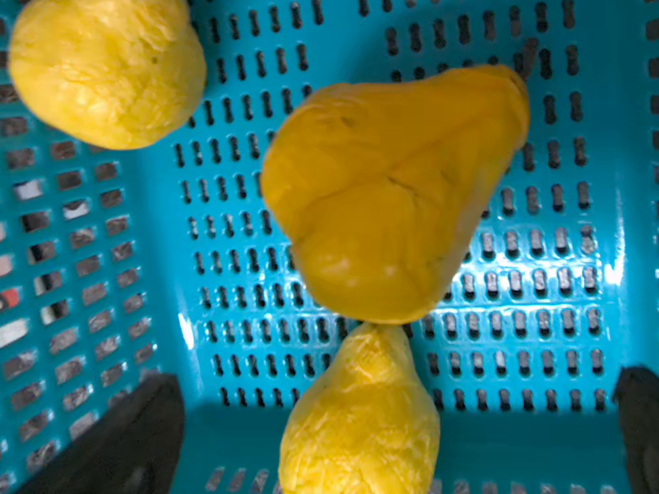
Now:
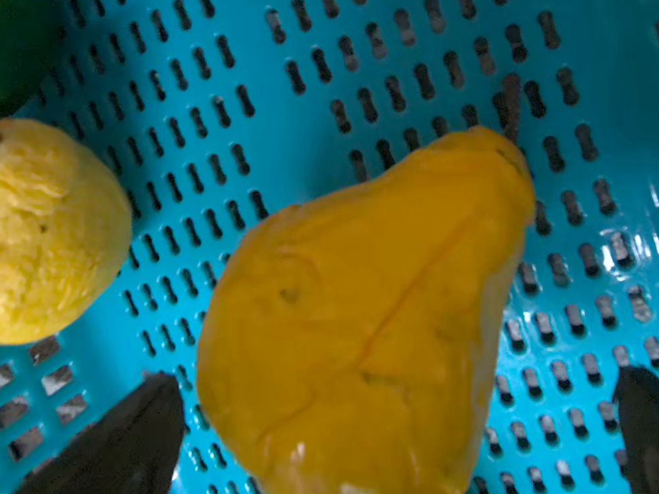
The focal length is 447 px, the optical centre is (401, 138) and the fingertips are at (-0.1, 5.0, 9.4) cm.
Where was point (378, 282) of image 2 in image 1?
[409, 134]
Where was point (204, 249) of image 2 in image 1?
[254, 123]
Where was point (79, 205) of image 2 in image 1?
[180, 53]
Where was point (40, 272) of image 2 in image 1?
[145, 93]
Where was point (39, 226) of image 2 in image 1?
[153, 58]
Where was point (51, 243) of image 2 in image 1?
[157, 74]
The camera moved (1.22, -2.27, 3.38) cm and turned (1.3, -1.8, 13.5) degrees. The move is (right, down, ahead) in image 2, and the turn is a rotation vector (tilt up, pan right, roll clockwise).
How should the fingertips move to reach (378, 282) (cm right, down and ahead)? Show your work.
In image 1: (409, 134)
Lens distortion: small
Corrected for the turn = (409, 134) rotated by (-1.3, 1.8, -13.5) degrees = (423, 141)
Disparity in y = 141 - 282 = -141 px
Pixels from centre = 141 - 138 = 3 px
Depth = (focal length * move down - pixels from centre * move ahead) / disparity = (447 * (-2.27) - 3 * 3.38) / (-141) = (-1014.69 - 10.14) / (-141) = -1024.83 / (-141) = 7.3 cm
Right of the camera = (x - centre x) * depth / focal length = (378 - 401) * 7.3 / 447 = -0.4 cm
Down from the camera = (y - centre y) * depth / focal length = (282 - 138) * 7.3 / 447 = 2.4 cm
From the fingertips = (right, down, depth) - fingertips = (-0.4, 2.4, 7.3) - (-0.1, 5.0, 9.4) = (-0.3, -2.6, -2.1) cm
Between the fingers? no
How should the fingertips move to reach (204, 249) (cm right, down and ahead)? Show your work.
In image 1: (254, 123)
Lens distortion: small, but non-square pixels can throw off triangulation
Depth ≈ 14.8 cm
Right of the camera ≈ -6.5 cm
Down from the camera ≈ 3.4 cm
From the fingertips = (right, down, depth) - fingertips = (-6.5, 3.4, 14.8) - (-0.1, 5.0, 9.4) = (-6.4, -1.6, 5.4) cm
Between the fingers? no
